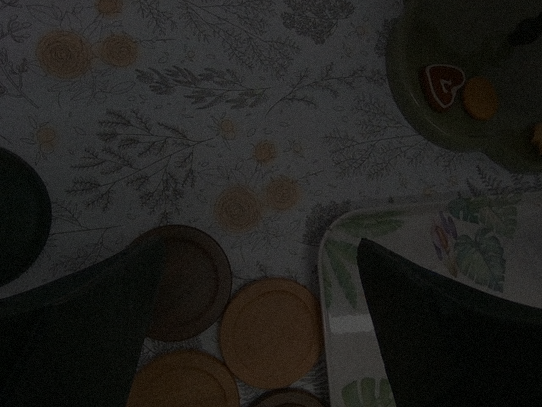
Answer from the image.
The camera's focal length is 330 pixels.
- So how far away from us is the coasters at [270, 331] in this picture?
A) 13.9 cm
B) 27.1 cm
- B
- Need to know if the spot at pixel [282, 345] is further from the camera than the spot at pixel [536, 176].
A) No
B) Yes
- A
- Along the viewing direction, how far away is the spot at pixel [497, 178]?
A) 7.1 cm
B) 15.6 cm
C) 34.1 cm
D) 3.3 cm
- C
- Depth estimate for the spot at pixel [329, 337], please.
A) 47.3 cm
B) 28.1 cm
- B
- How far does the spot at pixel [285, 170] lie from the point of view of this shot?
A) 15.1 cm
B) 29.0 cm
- B
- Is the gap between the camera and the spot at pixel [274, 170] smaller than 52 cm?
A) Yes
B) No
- A
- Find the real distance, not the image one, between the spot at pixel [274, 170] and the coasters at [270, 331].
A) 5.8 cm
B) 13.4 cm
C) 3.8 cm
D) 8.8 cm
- B
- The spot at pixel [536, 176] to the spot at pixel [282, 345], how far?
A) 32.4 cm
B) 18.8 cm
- A
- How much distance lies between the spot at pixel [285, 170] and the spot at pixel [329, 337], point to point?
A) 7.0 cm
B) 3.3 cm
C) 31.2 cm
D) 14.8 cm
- D
